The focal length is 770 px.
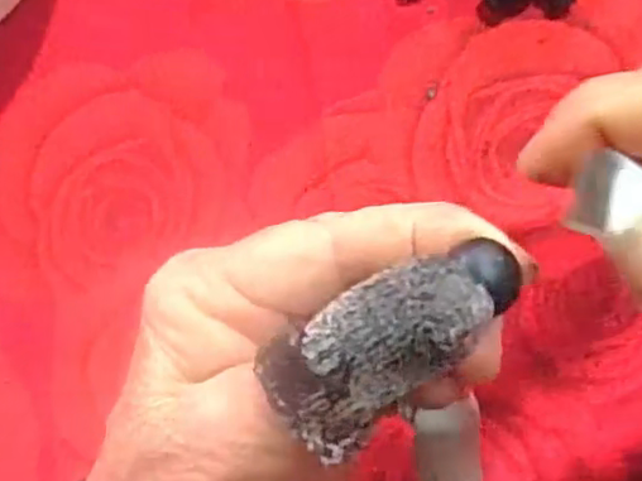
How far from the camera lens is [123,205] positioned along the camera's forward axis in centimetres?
28.0

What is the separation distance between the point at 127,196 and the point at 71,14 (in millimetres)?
70

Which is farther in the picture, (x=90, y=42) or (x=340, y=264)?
(x=90, y=42)

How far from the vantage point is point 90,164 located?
0.282 metres

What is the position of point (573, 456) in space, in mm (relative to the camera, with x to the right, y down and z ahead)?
(81, 69, 254)

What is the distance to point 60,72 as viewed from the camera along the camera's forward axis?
0.280 m

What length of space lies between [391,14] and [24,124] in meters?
0.141

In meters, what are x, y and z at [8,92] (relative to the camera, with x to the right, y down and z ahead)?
(-0.117, -0.055, 0.285)

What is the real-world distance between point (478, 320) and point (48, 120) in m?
0.201

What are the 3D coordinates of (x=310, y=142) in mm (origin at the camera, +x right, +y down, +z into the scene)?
(-4, -35, 270)

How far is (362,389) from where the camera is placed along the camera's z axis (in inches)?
6.08

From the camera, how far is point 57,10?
278mm

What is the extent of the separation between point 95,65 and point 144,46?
2.0 cm

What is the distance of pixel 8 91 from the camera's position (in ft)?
0.934

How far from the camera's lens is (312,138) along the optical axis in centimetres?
27.0

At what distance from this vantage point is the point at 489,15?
0.857ft

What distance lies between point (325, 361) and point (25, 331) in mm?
175

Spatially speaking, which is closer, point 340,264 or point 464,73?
point 340,264

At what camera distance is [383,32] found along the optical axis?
26.5cm

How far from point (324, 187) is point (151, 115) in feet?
0.227

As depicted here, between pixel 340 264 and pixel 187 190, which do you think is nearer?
pixel 340 264
